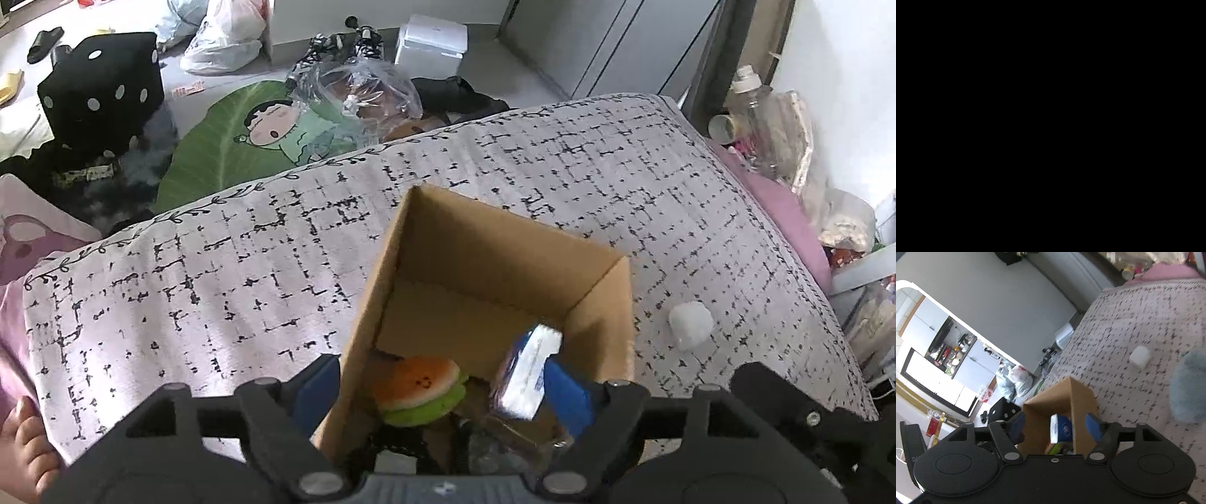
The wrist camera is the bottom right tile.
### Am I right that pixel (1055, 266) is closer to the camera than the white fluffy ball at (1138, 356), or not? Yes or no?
no

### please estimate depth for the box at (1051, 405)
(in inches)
13.5 in

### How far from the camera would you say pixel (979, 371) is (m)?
2.233 m

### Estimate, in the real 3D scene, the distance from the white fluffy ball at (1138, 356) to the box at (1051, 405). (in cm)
22.8 cm

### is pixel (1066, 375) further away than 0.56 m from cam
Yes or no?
no

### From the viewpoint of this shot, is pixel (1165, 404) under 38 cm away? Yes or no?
yes

